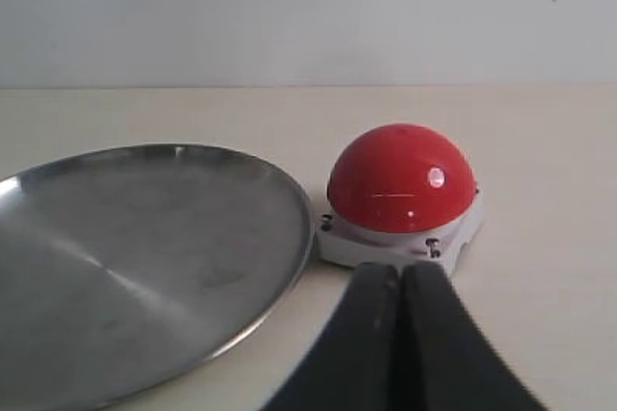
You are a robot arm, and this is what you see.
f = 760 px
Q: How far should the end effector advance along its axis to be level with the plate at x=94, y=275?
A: The remaining forward travel before the fingers are even with the plate is 312 millimetres.
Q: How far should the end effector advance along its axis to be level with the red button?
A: The remaining forward travel before the fingers are even with the red button is 306 millimetres.
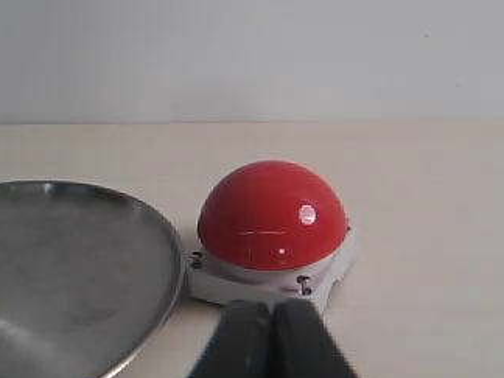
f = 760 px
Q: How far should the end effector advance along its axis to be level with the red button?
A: The remaining forward travel before the fingers are even with the red button is 306 millimetres.
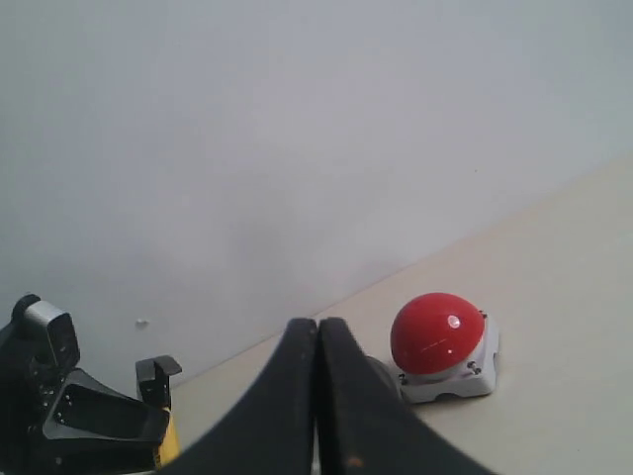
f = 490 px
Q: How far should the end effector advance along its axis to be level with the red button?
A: The remaining forward travel before the fingers are even with the red button is 281 millimetres.
